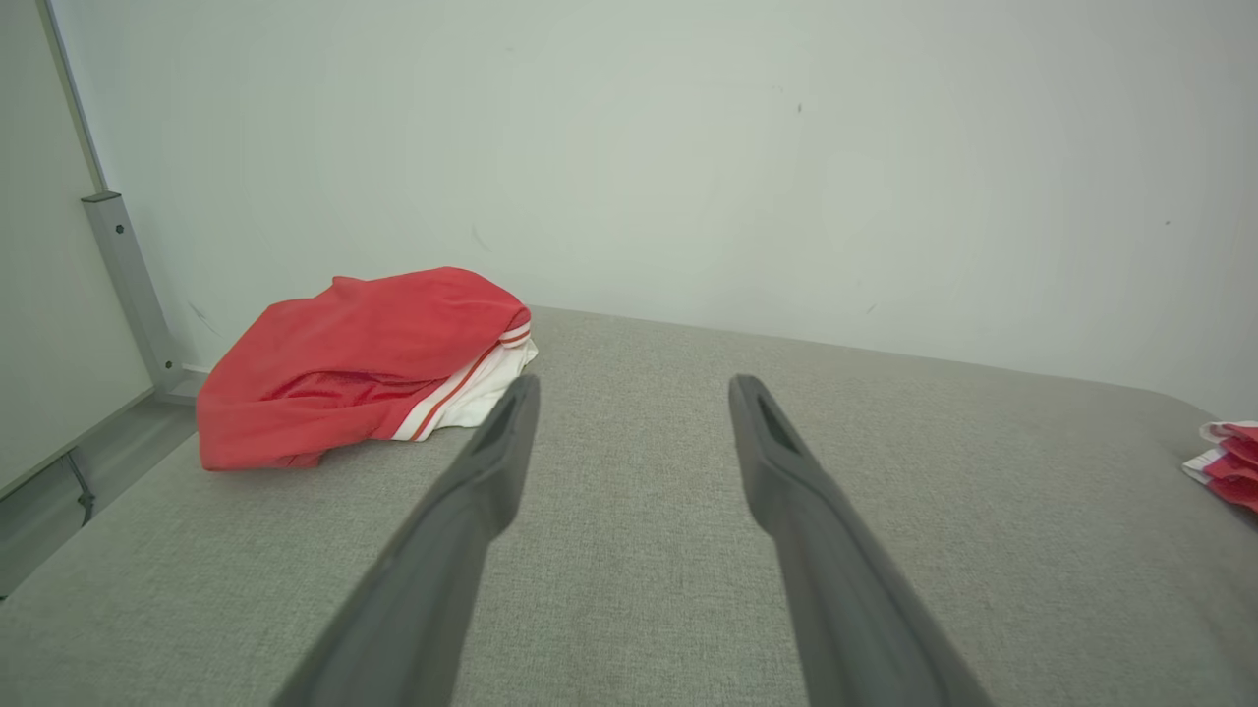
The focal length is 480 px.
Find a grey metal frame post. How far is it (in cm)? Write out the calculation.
Position in the image: (128, 285)
Endpoints: (104, 191), (187, 402)
Apparent size = √((187 − 104)² + (402 − 191)²) = 227 px
True size ≈ 32.3 cm
Distance from the camera = focal length × true size / apparent size = 480 × 32.3 / 227 = 68.3 cm
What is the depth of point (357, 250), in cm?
65.7
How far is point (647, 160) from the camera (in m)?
0.595
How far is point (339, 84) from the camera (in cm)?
56.7
